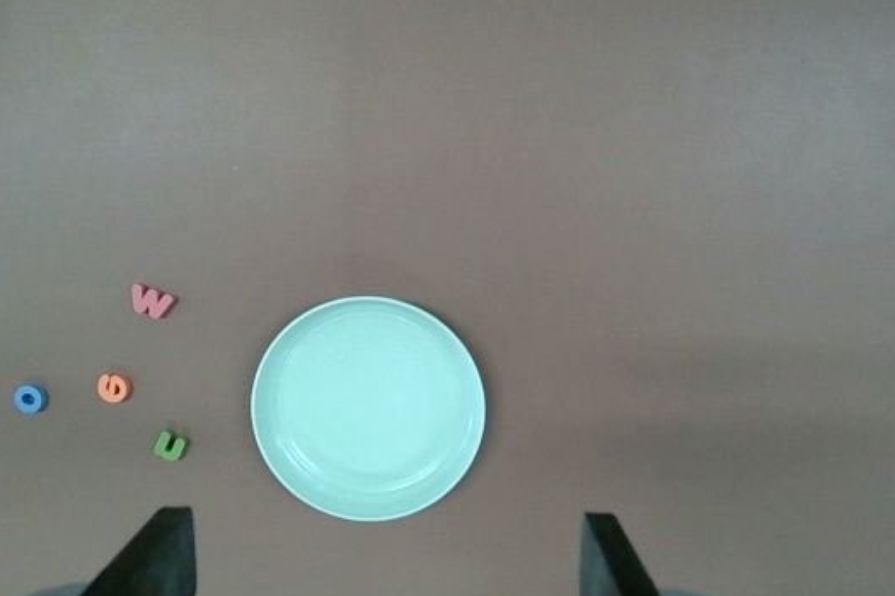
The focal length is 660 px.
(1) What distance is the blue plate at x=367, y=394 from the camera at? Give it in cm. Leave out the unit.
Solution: 57.7
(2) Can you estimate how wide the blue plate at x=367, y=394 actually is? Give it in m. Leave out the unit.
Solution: 0.198
